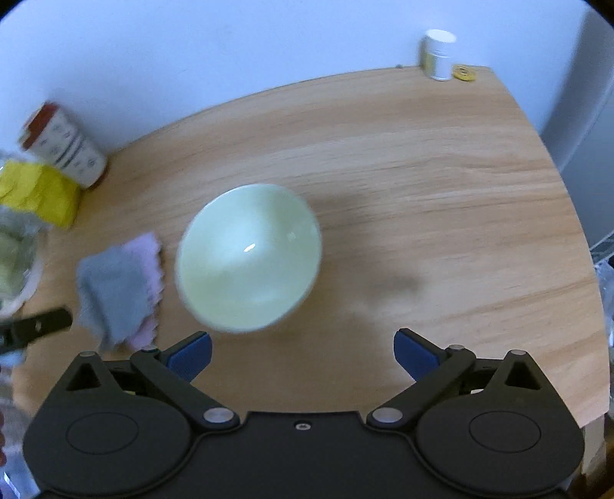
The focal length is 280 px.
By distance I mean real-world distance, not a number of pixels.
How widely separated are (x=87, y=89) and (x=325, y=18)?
0.348 m

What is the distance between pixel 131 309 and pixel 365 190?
0.918 feet

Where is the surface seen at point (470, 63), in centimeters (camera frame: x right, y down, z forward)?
(24.3, -28.7, 28.1)

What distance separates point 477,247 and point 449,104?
0.188m

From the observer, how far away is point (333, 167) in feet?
0.942

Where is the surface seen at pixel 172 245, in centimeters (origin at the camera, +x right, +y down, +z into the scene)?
(-14.8, -2.2, 30.8)

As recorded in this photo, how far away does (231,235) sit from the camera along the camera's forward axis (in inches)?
9.31

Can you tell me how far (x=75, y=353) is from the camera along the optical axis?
302 mm

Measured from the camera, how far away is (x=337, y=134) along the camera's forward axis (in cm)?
30.0

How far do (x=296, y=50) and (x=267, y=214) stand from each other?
0.808 ft

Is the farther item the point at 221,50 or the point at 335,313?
the point at 221,50

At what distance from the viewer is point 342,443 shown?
0.049 meters

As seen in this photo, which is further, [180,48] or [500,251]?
[180,48]

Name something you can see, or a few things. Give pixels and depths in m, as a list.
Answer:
- pale green bowl (250, 257): 0.239 m
- gold disc (464, 73): 0.280 m
- small white jar (438, 54): 0.254 m
- wooden table (422, 173): 0.260 m

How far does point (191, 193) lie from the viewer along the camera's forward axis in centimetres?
32.6

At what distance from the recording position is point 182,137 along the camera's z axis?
1.206ft

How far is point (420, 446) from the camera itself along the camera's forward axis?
1.76 inches
